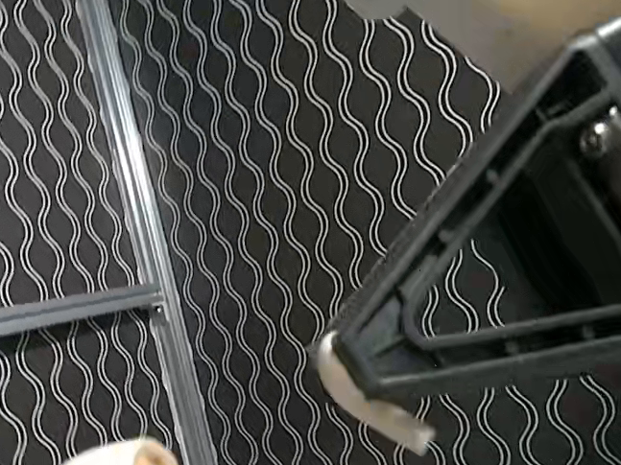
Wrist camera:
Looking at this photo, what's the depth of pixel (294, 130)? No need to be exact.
About 90 centimeters.

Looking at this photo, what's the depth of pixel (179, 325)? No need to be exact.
About 101 centimeters.

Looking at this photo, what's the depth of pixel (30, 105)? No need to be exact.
About 91 centimeters.

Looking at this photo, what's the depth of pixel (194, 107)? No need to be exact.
About 98 centimeters.

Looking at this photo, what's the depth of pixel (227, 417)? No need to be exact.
About 99 centimeters.

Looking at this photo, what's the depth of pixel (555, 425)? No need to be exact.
About 76 centimeters.

